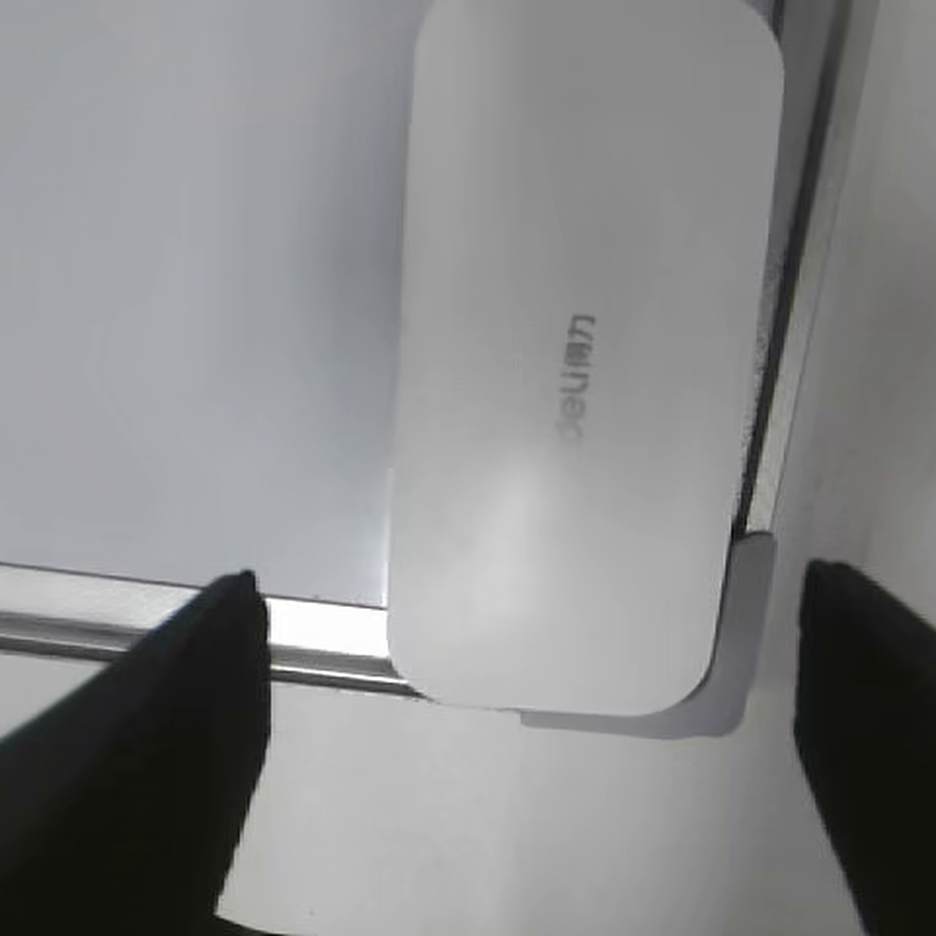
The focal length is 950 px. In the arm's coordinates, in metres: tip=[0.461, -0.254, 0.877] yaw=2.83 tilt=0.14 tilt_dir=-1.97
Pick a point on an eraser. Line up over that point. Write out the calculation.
Eraser: pixel (576, 353)
Going straight down, the gripper lands at: (519, 441)
Offset right in the image ≈ 0.012 m
Offset up in the image ≈ 0.018 m
Image right, in the arm's axes = (cos(yaw), sin(yaw)) = (cos(2.83), sin(2.83)) = (-0.952, 0.307)
Image up, in the arm's axes = (-sin(yaw), cos(yaw)) = (-0.307, -0.952)
Move = offset right × image right + offset up × image up = 0.012 × (-0.952, 0.307) + 0.018 × (-0.307, -0.952) = (-0.017, -0.013) m
New position = tip + move = (0.461, -0.254) + (-0.017, -0.013) = (0.444, -0.267) m
Length of the move = √((-0.017)² + (-0.013)²) = 0.021 m
Lined up already (within 0.02 m)? 0.021 ≥ 0.02, so no
